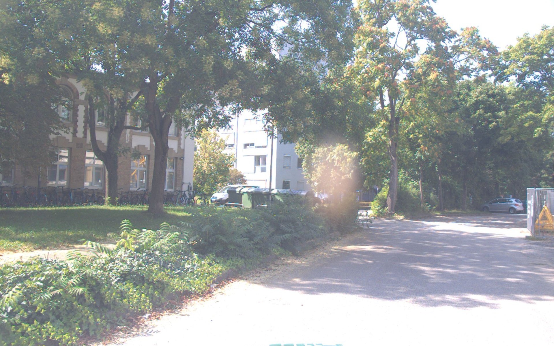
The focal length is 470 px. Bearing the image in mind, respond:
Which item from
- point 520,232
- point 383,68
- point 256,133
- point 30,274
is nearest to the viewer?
point 30,274

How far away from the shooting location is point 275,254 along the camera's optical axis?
9.42 m

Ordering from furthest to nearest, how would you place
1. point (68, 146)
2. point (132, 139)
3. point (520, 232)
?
point (132, 139), point (68, 146), point (520, 232)

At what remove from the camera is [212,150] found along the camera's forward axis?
50.6m

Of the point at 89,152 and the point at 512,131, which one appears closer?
the point at 512,131

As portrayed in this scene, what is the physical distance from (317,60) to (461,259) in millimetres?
6052

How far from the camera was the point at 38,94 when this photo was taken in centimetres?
1410

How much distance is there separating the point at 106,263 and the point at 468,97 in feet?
122

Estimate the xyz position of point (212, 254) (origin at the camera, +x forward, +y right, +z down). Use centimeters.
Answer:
(759, -112, 131)

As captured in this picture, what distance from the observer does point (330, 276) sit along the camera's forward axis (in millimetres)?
8167

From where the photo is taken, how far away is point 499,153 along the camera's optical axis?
124 feet

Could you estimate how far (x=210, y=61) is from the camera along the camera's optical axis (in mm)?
9040

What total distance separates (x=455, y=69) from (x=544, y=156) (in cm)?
4683

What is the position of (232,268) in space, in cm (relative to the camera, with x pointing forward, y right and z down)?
(754, -79, 151)

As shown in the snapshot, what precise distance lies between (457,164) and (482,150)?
359cm

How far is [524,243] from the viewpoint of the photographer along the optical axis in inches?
642

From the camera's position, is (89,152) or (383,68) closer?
(383,68)

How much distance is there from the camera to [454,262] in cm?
1103

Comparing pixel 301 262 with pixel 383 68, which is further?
pixel 383 68

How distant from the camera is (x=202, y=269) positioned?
6.70 meters

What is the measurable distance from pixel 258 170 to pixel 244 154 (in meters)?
3.31

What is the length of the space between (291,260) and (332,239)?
4.84 metres

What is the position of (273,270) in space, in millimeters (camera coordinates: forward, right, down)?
(8512, -145, 1738)
